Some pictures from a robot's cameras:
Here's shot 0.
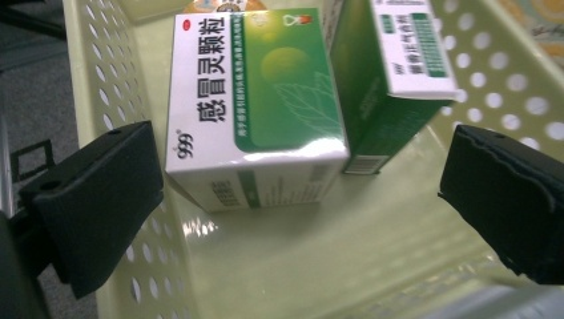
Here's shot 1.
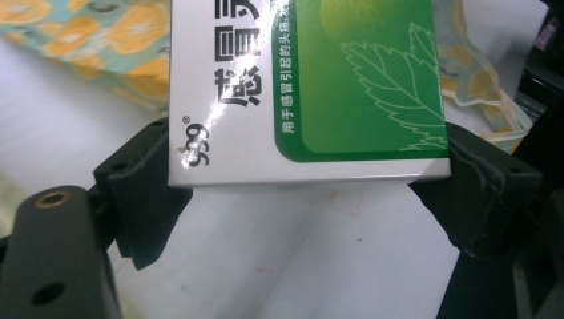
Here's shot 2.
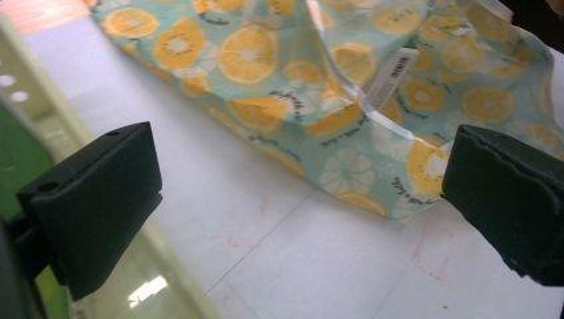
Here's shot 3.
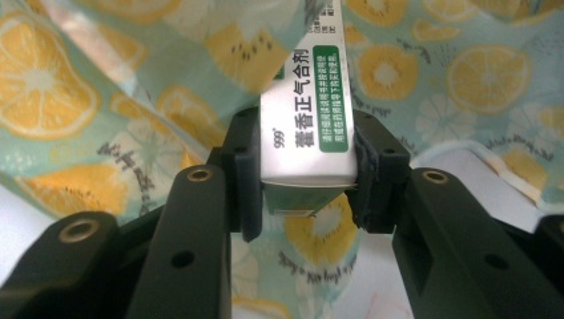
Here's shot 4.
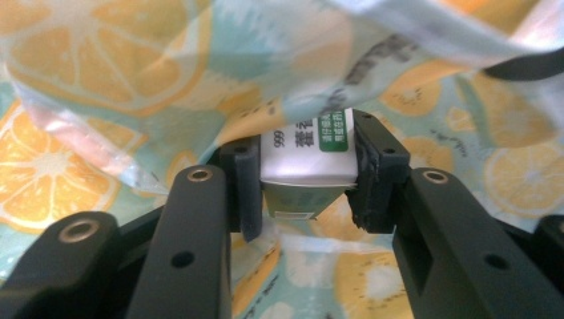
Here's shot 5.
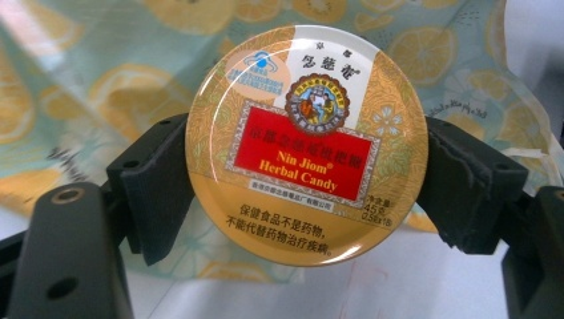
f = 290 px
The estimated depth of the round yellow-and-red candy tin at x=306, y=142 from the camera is 0.076 m.
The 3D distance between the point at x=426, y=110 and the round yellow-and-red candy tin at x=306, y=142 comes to 0.184 m.
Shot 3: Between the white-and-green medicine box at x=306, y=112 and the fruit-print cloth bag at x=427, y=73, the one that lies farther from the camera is the fruit-print cloth bag.
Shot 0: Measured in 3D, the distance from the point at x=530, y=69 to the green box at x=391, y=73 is 0.081 m.
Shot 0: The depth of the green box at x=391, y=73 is 0.117 m.
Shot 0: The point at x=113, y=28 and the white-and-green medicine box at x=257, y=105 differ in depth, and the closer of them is the white-and-green medicine box at x=257, y=105.
